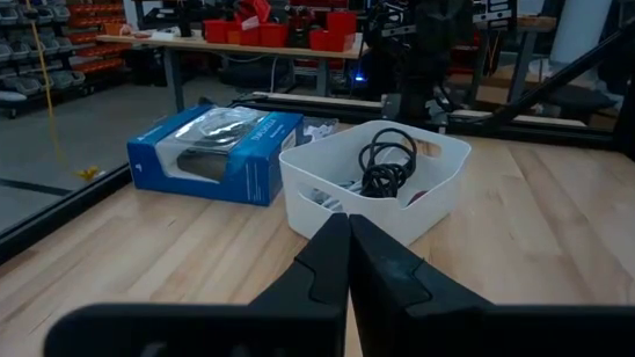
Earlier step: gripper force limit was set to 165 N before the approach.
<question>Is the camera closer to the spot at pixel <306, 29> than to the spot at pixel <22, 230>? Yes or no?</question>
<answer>no</answer>
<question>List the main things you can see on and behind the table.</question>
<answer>There's a blue box with a clear window, a white bin holding a black cable, and red bins on a workbench in the background.</answer>
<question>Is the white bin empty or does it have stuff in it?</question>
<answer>It has stuff in it, including a coiled black cable.</answer>
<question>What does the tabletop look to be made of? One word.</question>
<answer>Wood</answer>
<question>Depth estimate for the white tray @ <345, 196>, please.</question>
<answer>approximately 35.1 cm</answer>
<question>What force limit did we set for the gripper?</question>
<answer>The gripper force limit was set to 165 N.</answer>
